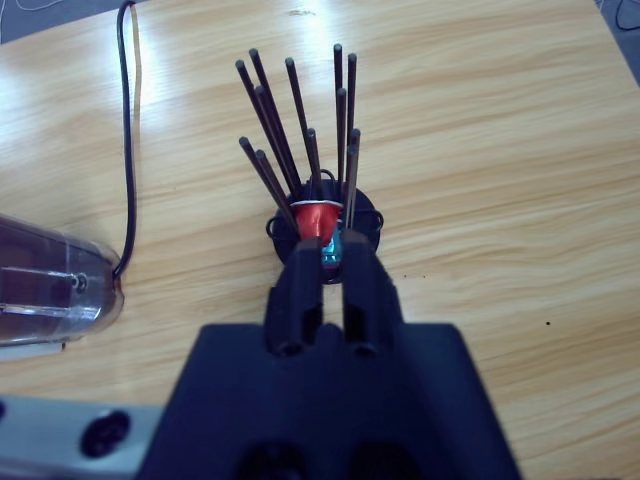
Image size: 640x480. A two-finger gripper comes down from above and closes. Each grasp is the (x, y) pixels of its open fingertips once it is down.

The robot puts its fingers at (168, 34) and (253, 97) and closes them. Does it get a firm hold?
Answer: No

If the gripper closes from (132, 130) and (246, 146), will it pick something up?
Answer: No

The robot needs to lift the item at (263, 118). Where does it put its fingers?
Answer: [[239, 125], [293, 103]]

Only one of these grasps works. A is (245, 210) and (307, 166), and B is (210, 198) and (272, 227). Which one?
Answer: A

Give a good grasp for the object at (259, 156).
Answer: [[253, 207], [302, 174]]

